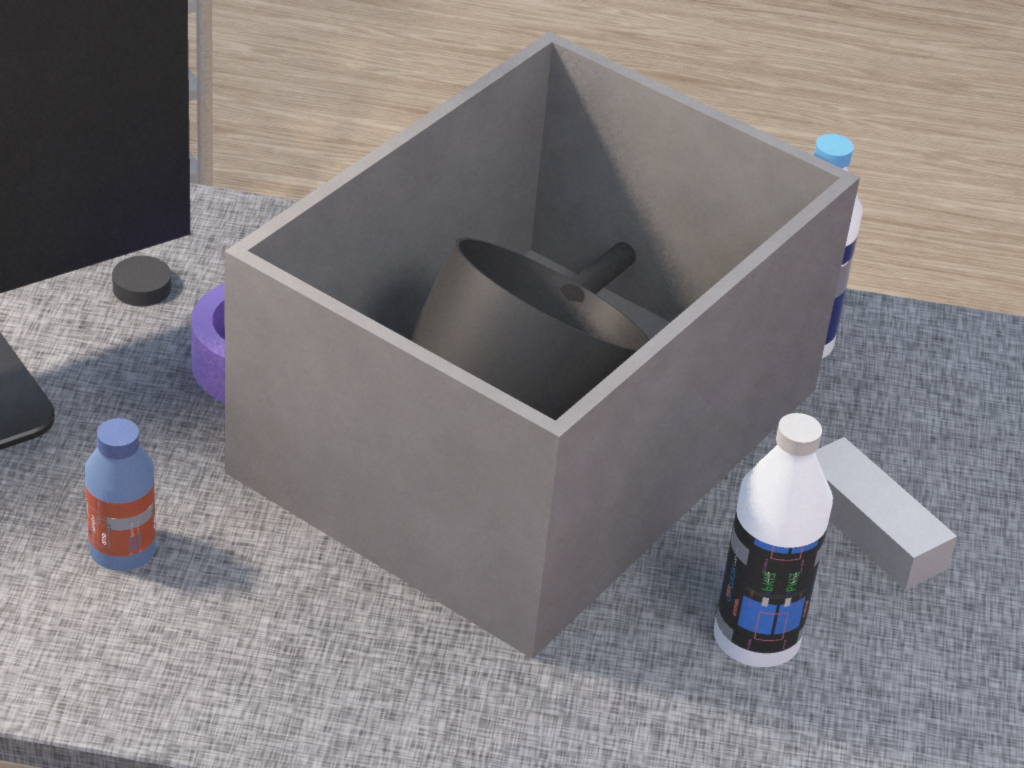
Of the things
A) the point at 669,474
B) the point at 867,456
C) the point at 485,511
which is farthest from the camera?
the point at 867,456

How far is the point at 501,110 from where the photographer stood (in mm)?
1979

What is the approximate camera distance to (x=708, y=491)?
1926 millimetres

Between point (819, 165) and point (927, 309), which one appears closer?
point (819, 165)

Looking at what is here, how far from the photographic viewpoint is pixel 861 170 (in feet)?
12.454

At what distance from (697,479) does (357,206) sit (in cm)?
33.8

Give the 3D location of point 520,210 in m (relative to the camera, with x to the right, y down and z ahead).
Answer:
(0.007, -0.149, 2.088)

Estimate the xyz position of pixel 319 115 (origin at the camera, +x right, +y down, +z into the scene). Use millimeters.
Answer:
(-301, -420, 3796)

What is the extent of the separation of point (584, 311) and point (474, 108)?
0.185 m

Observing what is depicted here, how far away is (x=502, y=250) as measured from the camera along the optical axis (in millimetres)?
1917

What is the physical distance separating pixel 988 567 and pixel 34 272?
30.80 inches

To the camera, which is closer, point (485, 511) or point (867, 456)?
point (485, 511)

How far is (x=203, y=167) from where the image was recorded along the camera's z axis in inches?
125.27

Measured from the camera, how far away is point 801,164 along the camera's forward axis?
1900 mm

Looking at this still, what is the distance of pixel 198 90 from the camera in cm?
310.6

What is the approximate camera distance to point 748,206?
1.956 metres

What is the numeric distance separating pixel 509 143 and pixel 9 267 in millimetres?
422
